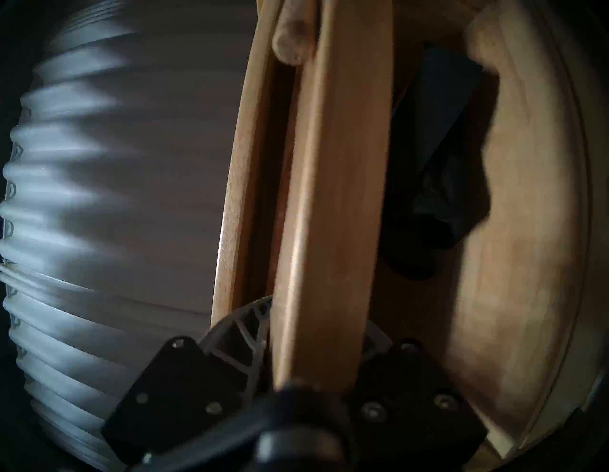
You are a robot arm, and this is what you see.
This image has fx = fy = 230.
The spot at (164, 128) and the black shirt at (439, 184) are 1093mm apart.
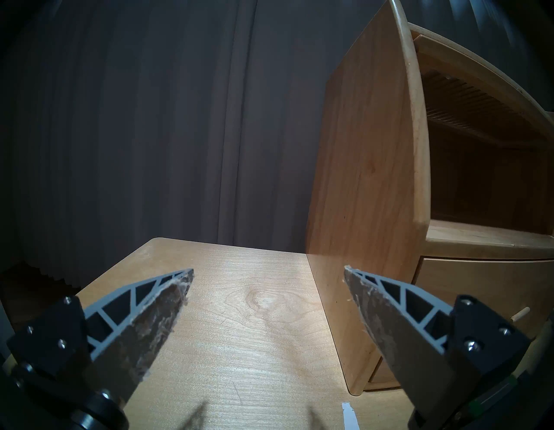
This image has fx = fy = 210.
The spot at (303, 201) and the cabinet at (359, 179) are 769mm apart.
